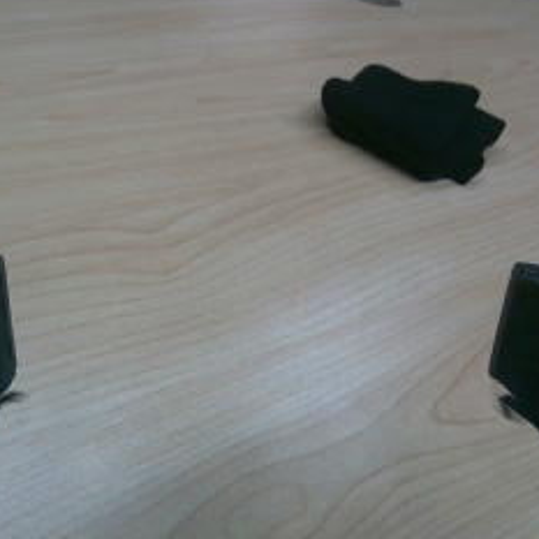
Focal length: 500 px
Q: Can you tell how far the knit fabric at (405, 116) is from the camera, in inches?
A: I'd estimate 10.4 inches.
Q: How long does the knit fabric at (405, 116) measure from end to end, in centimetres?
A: It comes to about 9.6 centimetres.
